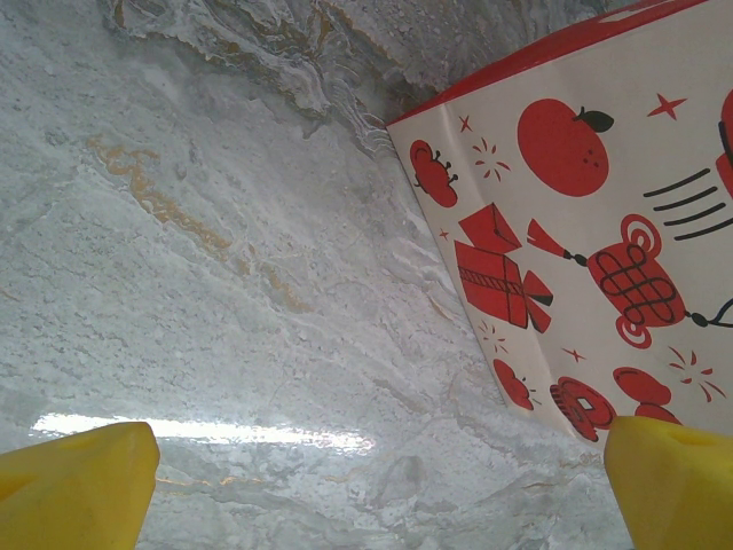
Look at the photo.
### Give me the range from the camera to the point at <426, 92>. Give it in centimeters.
25.9 cm.

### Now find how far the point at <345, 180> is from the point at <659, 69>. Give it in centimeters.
15.0 cm.

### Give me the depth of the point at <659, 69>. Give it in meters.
0.124 m.

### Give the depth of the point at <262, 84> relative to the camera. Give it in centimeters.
21.5 cm.

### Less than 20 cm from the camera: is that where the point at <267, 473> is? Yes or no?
No.

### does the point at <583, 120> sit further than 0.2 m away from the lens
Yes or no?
No.

